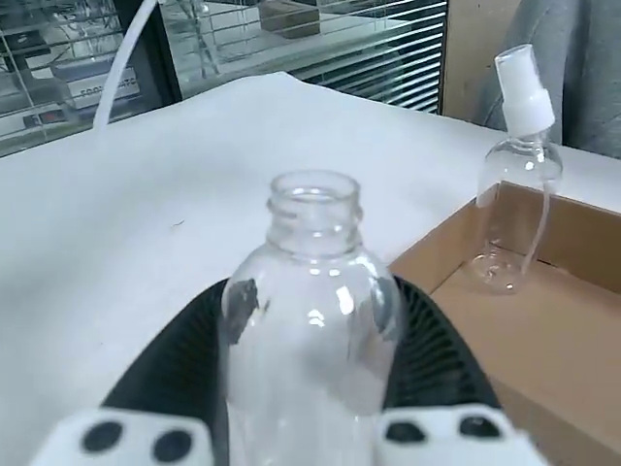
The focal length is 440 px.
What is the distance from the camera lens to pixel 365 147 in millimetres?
497

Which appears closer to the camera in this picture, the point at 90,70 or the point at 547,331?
the point at 547,331

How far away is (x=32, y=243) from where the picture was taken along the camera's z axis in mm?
377

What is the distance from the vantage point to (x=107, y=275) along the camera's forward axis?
1.100 ft

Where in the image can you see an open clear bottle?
(312, 244)

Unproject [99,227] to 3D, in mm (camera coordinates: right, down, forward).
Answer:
(-196, -5, 390)

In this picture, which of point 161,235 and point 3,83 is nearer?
point 161,235

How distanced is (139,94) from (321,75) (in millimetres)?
362

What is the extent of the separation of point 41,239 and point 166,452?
379mm

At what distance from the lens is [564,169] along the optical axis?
0.42 meters

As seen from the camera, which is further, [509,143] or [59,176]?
[59,176]

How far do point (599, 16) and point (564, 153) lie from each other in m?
0.13

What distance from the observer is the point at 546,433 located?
0.567 ft

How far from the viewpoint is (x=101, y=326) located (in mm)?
291

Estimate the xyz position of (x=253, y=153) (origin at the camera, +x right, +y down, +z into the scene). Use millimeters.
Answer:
(-76, -91, 502)

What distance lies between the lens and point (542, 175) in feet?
0.77

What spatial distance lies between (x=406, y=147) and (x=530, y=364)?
0.983ft

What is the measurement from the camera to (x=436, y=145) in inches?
19.17
